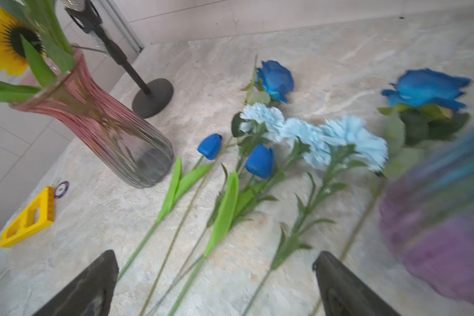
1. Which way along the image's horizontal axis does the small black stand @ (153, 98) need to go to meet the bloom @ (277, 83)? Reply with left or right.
Right
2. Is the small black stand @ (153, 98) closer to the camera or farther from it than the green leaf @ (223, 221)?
Farther
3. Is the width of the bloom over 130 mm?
No
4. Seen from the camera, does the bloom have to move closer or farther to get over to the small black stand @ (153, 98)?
Farther
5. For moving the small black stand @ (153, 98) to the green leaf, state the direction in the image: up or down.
Down
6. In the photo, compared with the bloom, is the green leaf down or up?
Down
